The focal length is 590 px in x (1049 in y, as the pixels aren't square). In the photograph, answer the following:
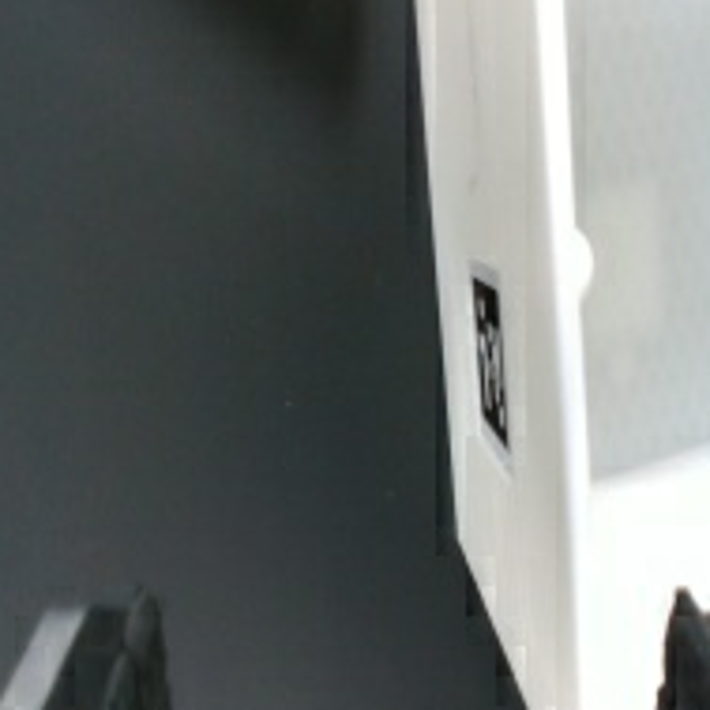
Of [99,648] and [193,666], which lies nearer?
[99,648]

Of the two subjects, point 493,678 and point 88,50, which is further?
point 493,678

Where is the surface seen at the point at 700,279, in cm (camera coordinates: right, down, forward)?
(11.2, -1.4, 18.8)

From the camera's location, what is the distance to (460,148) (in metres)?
0.146

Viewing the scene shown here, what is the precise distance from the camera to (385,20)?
0.174 metres

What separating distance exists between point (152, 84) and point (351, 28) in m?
0.057

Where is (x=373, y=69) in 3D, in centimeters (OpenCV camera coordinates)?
(0.6, -4.8, 17.5)

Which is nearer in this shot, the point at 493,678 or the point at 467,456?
the point at 467,456

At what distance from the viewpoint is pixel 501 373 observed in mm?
127

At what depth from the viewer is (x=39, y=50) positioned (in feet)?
0.548

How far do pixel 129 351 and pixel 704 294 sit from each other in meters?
0.180

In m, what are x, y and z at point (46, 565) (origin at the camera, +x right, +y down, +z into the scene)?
(-0.090, 0.035, 0.180)

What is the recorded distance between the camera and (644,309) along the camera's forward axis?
187 mm

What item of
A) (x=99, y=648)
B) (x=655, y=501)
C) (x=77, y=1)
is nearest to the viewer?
(x=99, y=648)

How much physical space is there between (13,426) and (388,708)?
0.122 meters

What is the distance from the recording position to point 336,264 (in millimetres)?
179

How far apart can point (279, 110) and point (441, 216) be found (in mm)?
50

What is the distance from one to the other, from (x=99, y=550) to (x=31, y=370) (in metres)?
0.035

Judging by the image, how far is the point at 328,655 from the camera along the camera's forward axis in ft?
0.623

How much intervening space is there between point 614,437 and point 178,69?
5.86 inches

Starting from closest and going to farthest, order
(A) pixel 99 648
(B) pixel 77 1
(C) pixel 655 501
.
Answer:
(A) pixel 99 648 < (B) pixel 77 1 < (C) pixel 655 501

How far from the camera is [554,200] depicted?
0.304 feet

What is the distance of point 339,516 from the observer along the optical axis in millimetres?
186
